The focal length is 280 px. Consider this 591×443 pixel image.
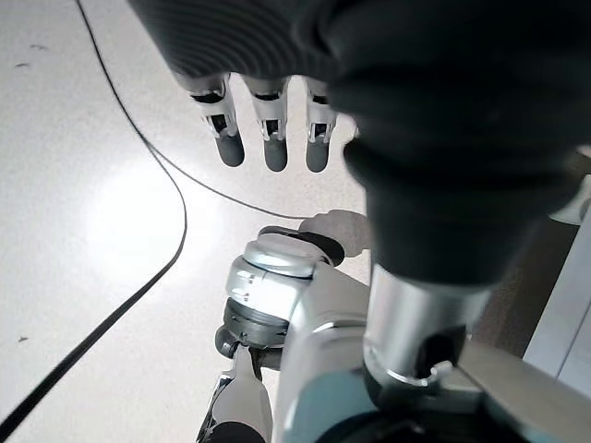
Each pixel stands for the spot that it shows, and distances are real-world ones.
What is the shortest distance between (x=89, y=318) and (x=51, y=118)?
1.433ft

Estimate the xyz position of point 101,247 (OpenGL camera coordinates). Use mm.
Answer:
(-419, -7, -630)

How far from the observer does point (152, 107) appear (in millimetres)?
596

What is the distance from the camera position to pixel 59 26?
0.585 metres

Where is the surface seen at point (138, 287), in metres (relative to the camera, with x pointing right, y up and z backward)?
(-0.342, -0.095, -0.636)

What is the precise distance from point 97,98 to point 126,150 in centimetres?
11.9

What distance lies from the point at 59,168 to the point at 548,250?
108.5 cm

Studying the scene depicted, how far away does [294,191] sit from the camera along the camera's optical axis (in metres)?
0.620

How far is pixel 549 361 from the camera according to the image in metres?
0.542

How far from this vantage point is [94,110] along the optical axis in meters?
0.600

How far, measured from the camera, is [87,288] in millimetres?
642

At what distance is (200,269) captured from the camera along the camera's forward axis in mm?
628

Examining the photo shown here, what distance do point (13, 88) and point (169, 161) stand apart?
0.360m

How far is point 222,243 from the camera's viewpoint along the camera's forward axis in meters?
0.621

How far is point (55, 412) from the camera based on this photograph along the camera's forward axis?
67.9cm

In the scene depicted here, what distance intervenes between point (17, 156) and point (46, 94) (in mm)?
147

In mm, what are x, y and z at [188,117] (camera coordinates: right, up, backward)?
(-215, 264, -597)

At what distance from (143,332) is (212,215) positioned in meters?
0.310
